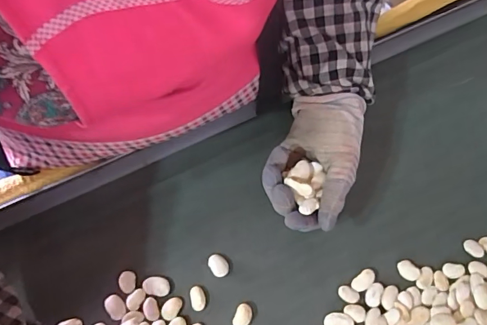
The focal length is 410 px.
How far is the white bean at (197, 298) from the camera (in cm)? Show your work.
Edges: (196, 285), (200, 311)
Actual span ≈ 2.7 cm
Span in the image = √((200 - 196)² + (311 - 285)²) = 26 px
Depth = focal length × actual span / span in the image = 410 × 2.7 / 26 = 42.6 cm
